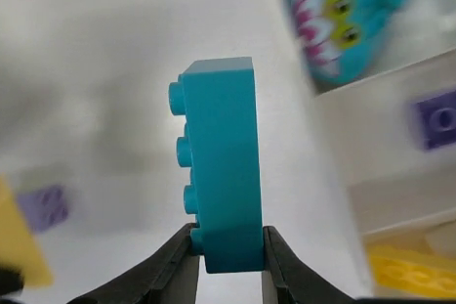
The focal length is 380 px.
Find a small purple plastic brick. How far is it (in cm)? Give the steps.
Position in the image: (44, 206)
Opposite edges: (38, 190), (49, 228)
Size in pixels = √((49 − 38)² + (228 − 190)²) = 40 px
True size ≈ 3.1 cm
Distance from the camera = focal length × true size / size in pixels = 380 × 3.1 / 40 = 29.4 cm
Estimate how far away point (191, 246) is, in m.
0.12
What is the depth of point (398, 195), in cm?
26.1
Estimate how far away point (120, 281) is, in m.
0.09
